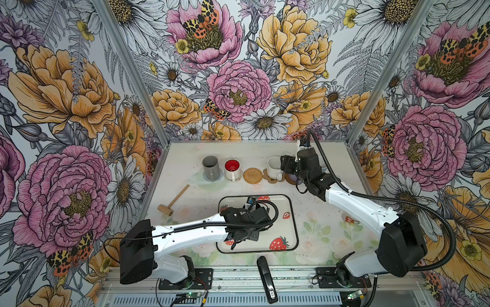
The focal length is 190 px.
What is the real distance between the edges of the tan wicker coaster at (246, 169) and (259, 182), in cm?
10.9
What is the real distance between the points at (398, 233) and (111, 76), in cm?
109.1
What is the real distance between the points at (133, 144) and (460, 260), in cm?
135.0
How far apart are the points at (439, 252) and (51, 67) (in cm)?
138.9
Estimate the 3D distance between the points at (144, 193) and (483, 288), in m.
1.348
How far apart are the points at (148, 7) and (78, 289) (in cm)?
103.9
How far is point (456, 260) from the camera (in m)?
0.640
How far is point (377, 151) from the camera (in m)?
1.035
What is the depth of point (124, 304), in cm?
70.4
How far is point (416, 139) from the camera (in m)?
0.791
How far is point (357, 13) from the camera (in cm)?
77.9
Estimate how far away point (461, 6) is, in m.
0.625
